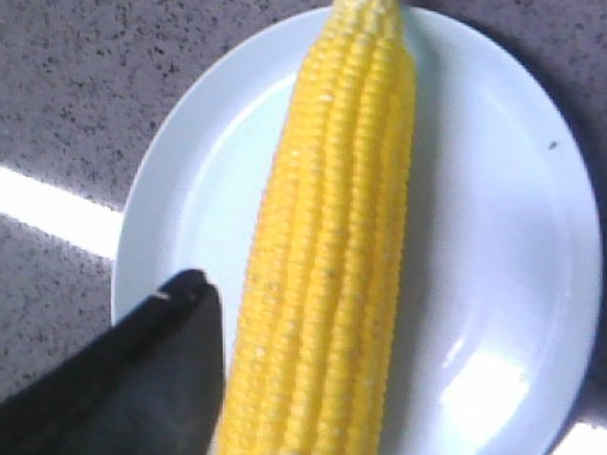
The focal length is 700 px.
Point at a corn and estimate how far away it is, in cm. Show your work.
Position in the image: (333, 270)
Opposite edges: (260, 210), (404, 233)
Size in pixels = √((404 - 260)² + (233 - 210)²) = 146 px
Real size ≈ 4.6 cm
Distance from the camera = focal length · real size / size in pixels = 700 · 4.6 / 146 = 22.1 cm
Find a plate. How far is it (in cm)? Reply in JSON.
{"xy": [509, 227], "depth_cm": 22.5}
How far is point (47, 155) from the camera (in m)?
0.326
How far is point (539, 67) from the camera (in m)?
0.240
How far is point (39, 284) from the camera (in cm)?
31.0
